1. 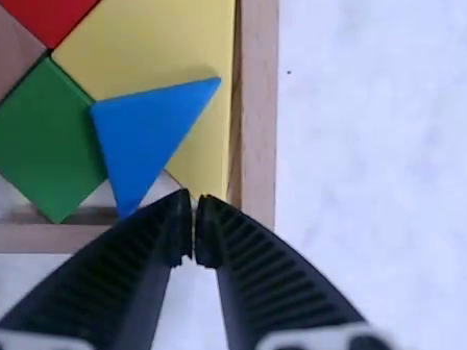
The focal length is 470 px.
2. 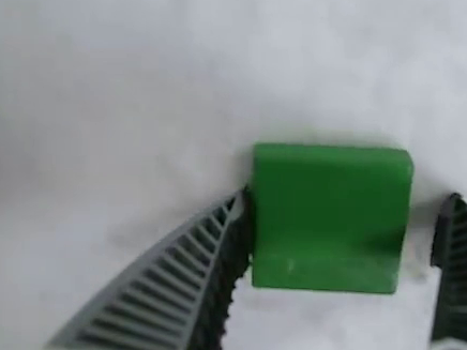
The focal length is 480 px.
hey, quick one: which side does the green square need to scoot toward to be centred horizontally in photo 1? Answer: right
